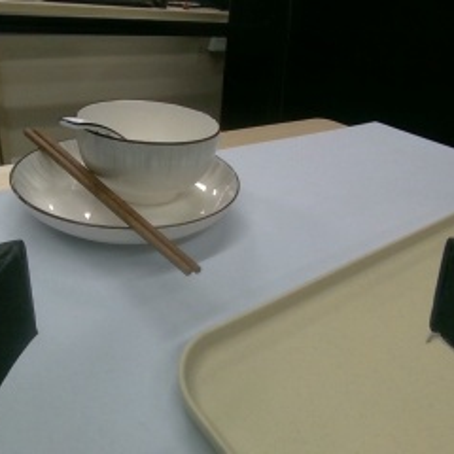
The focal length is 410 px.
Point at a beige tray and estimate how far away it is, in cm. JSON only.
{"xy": [320, 375], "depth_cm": 20.9}
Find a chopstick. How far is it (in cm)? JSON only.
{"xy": [55, 152], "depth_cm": 33.8}
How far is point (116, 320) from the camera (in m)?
0.24
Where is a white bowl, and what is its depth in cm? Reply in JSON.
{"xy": [150, 165], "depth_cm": 29.0}
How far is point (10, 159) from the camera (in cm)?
144.9
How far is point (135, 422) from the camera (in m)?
0.18
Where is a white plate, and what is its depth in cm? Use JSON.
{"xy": [55, 197], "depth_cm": 33.8}
